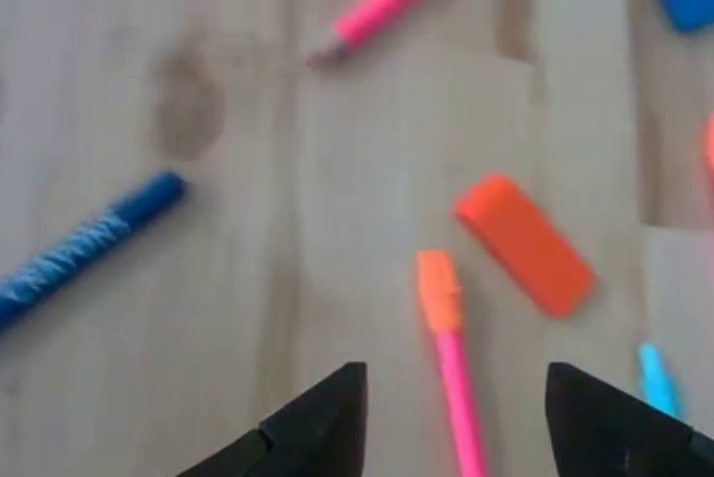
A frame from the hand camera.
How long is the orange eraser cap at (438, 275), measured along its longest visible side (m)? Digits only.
0.025

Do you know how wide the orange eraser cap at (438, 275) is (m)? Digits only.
0.012

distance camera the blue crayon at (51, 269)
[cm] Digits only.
13.2

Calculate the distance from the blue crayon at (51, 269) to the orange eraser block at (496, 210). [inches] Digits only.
5.0

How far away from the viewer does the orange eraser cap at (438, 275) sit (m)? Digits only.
0.161

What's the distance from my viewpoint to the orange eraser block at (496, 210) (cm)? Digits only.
17.0

